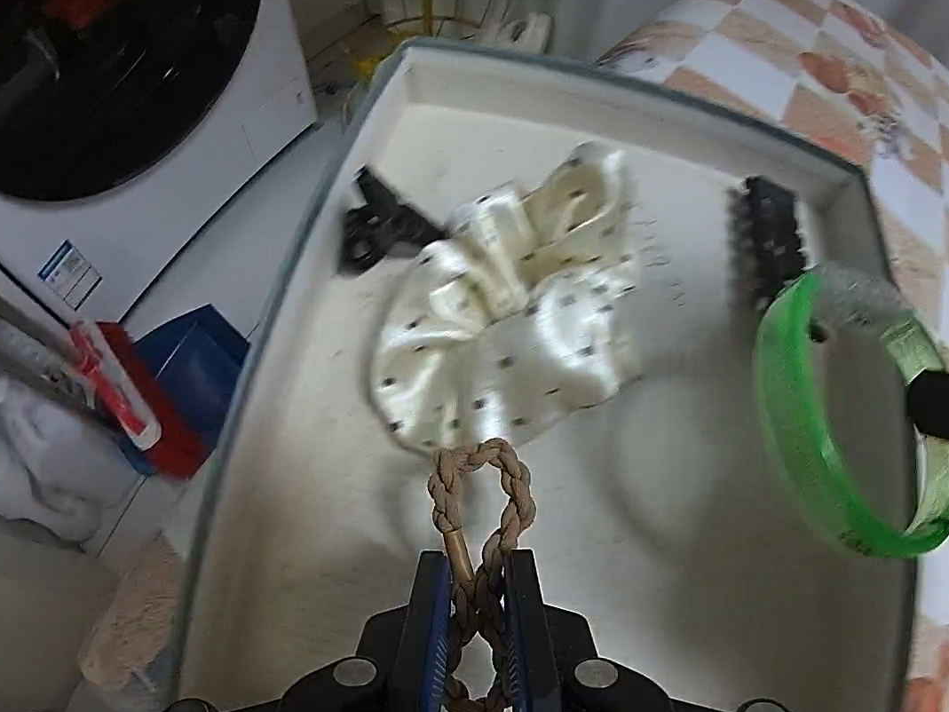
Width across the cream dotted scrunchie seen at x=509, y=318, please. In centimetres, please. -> 8.9 cm
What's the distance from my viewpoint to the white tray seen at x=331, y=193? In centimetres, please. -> 16.1 cm
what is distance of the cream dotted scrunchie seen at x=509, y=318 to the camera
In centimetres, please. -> 14.7 cm
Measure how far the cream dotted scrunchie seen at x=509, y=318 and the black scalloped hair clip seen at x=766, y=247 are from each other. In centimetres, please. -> 11.8 cm
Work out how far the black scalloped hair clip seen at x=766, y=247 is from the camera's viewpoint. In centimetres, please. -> 18.5 cm
